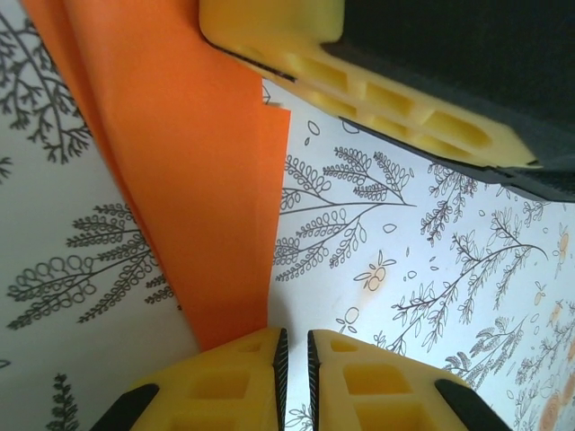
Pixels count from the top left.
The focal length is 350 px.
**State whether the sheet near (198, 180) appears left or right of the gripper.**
left

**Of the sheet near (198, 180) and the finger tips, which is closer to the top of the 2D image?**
the sheet near (198, 180)

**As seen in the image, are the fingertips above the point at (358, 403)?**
yes

